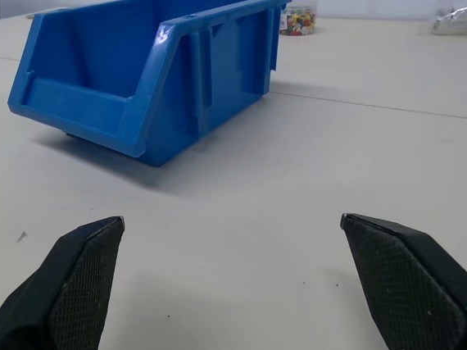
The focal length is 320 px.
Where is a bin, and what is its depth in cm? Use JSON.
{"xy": [147, 90], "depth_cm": 16.0}
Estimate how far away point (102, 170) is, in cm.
20.3
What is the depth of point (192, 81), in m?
0.19
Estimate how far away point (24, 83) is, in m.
0.21
